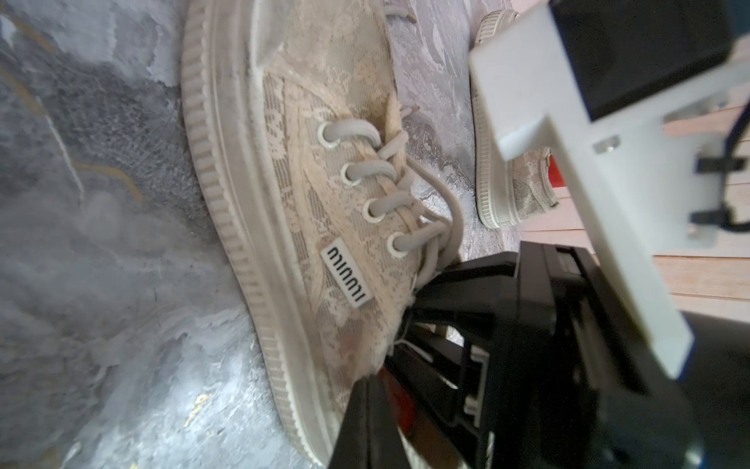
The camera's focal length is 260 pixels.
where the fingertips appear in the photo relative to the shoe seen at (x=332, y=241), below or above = below
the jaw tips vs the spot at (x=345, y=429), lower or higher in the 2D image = higher
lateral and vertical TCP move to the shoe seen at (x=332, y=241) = left by 1.3 cm, up by 4.4 cm
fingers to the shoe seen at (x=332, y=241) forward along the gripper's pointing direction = 2.4 cm
